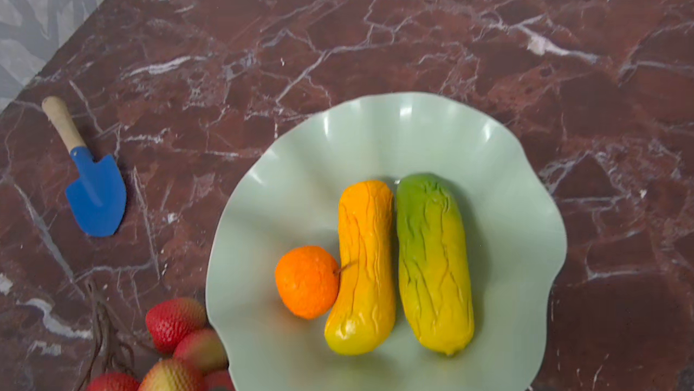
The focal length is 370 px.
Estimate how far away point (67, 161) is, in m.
0.43
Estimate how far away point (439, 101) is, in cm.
27.0
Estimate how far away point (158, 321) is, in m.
0.27
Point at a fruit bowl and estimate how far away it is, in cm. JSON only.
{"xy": [276, 180], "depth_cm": 28.8}
